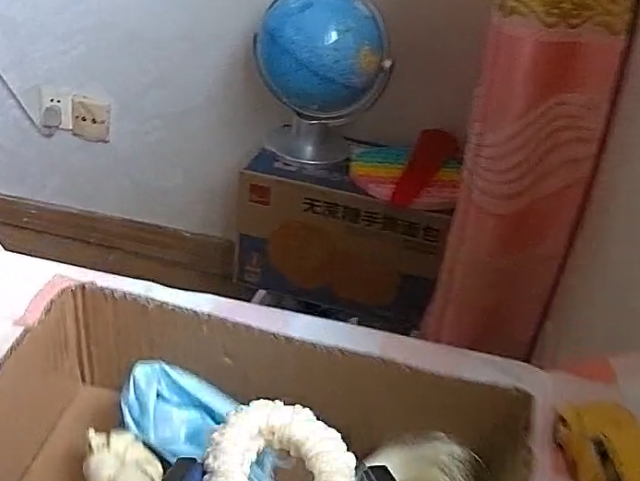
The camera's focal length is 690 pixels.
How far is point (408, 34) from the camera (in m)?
1.065
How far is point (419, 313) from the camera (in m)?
1.073
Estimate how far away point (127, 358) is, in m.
0.347
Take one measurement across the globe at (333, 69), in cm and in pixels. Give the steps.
Physical size ≈ 19.5 cm
Opposite edges: (262, 79), (391, 61)
Apparent size = √((391 − 262)² + (79 − 61)²) = 130 px
